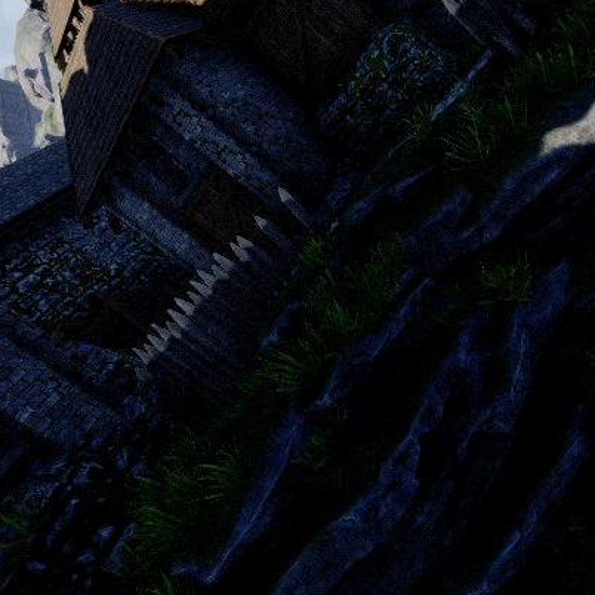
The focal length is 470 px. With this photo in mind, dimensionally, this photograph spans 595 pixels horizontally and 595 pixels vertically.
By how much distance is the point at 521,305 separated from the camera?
7283 mm

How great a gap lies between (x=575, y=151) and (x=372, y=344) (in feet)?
14.3

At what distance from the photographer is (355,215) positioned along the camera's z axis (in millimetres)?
10012

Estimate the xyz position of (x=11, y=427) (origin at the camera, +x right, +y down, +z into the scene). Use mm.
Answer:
(-4797, 2107, 9007)

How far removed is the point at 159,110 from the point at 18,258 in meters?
14.9

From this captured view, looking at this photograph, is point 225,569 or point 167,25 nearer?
point 225,569

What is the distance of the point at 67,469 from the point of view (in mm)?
8863

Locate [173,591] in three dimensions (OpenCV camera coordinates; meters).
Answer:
(-1.59, 3.86, 7.11)

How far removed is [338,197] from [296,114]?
3.46 meters

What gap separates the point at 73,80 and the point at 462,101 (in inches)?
473

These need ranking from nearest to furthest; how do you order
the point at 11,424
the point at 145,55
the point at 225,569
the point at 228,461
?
the point at 225,569, the point at 228,461, the point at 11,424, the point at 145,55

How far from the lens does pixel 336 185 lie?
12.9 metres

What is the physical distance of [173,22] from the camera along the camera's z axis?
41.7ft

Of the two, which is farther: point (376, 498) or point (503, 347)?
point (503, 347)

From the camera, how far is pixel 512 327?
23.4ft

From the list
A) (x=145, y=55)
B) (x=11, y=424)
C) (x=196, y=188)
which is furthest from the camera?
(x=196, y=188)

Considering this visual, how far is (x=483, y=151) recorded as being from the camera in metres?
7.79

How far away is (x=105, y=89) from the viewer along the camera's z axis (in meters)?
13.5

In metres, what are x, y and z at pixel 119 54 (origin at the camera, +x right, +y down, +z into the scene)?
(-4.75, -6.62, 12.66)

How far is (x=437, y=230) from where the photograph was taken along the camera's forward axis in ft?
26.2

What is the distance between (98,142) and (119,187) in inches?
55.5

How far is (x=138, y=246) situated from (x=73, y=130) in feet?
42.3
